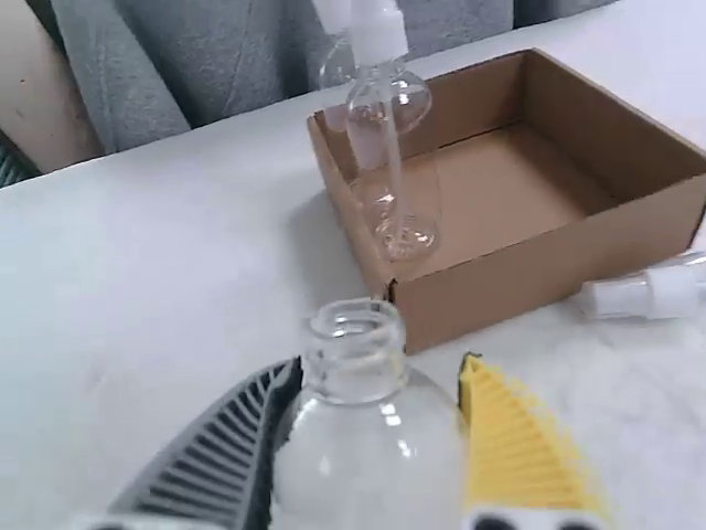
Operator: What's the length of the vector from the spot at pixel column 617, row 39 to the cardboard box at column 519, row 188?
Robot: 0.234 m
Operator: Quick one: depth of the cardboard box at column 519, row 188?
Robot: 0.349 m
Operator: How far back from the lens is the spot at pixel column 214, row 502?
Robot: 0.080 m
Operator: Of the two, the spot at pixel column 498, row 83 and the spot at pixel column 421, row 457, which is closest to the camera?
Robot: the spot at pixel column 421, row 457
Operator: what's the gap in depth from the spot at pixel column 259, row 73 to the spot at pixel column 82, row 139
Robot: 0.817 m
